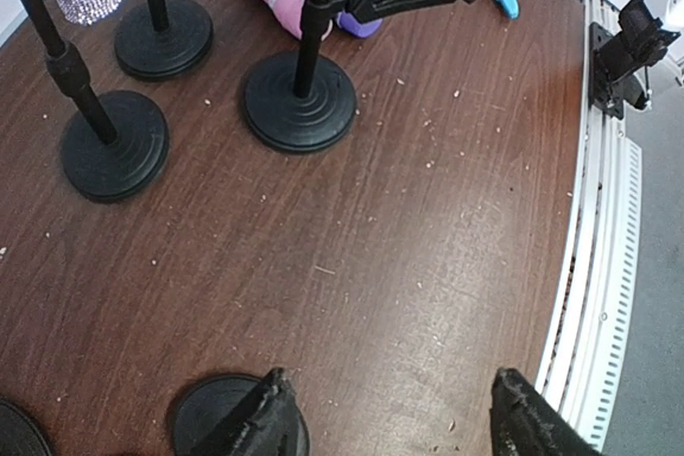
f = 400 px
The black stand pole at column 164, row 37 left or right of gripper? left
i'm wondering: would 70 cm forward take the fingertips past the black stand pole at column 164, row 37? Yep.
